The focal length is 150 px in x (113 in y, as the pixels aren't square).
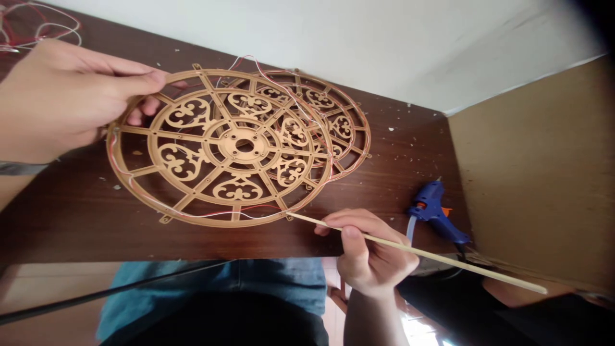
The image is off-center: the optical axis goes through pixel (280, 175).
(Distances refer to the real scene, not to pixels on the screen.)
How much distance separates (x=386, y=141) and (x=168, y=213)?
0.38 meters

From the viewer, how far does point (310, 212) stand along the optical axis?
0.723ft

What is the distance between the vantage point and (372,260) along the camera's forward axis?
0.15 m

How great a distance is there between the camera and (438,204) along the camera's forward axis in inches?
10.39

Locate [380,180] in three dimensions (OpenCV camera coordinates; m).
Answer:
(0.176, 0.012, 0.272)

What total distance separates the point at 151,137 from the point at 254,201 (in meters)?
0.15

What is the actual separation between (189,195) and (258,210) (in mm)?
87

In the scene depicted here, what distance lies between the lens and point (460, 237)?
258 millimetres

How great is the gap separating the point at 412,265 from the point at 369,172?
175 mm

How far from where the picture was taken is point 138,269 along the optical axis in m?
0.28

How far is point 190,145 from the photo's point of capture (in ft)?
0.67

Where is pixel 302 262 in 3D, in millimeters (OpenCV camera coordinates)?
(48, 258, 346)

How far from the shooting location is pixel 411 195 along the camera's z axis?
0.28m

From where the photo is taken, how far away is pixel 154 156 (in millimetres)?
168

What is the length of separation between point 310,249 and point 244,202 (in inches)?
7.28

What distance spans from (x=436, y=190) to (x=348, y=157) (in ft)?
0.57

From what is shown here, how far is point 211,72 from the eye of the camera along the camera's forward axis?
0.20 metres

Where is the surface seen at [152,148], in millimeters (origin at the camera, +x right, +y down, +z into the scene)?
(-139, -38, 168)
